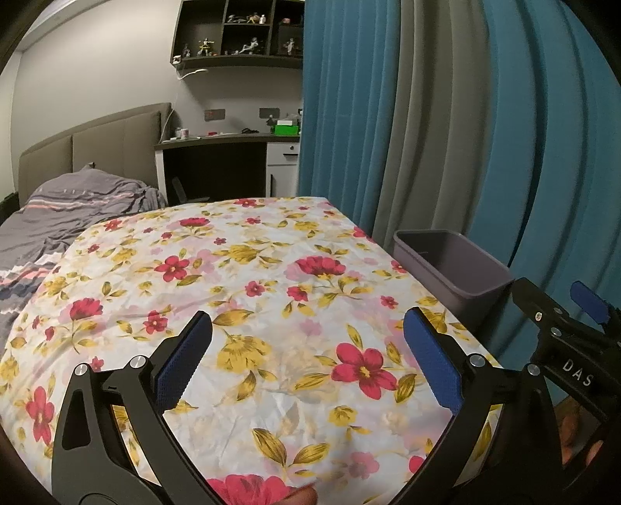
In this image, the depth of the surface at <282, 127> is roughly 1.604 m.
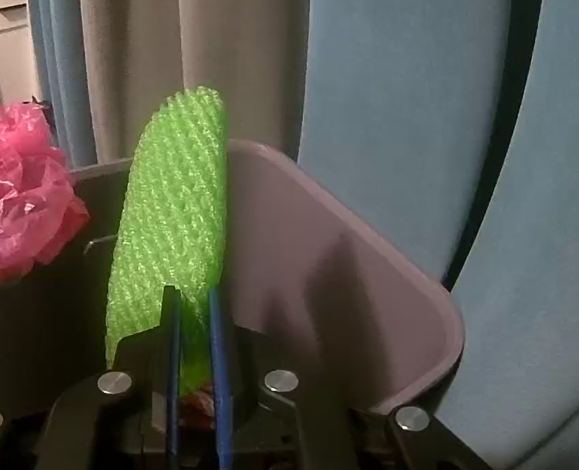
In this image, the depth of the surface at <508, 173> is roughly 0.164 m.
